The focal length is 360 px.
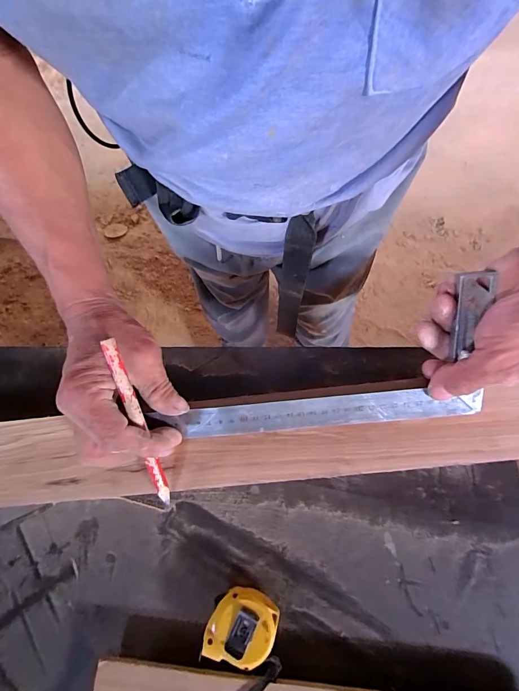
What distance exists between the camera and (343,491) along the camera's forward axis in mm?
372

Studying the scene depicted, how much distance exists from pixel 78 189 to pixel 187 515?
0.33 meters

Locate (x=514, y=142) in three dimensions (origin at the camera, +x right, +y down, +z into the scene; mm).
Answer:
(1110, -884, 1570)

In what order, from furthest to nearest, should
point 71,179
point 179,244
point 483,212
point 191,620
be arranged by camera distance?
point 483,212 > point 179,244 > point 191,620 > point 71,179

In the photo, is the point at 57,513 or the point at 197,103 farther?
the point at 57,513

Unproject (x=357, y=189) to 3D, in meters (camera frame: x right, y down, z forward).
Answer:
(0.086, -0.138, 0.318)

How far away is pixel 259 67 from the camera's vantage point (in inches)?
7.26

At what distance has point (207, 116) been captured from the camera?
0.22m

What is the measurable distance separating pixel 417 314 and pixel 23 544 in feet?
4.21

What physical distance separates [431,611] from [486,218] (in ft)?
5.27

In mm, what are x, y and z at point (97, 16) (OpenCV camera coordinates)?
(-82, -166, 182)

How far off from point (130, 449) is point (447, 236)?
1566 mm

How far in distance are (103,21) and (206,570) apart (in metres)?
0.43

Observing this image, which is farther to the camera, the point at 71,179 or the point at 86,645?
the point at 86,645

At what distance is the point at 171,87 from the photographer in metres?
0.23

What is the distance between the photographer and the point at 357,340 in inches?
50.16

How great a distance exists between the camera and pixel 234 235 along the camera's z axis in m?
0.39

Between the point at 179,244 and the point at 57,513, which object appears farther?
the point at 179,244

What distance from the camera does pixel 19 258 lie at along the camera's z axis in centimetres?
153.1

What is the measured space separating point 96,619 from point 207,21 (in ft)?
1.58

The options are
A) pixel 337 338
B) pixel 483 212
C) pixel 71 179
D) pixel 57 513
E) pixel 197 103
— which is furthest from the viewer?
pixel 483 212

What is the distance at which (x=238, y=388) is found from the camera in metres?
0.53

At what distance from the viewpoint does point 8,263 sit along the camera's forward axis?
1.53m
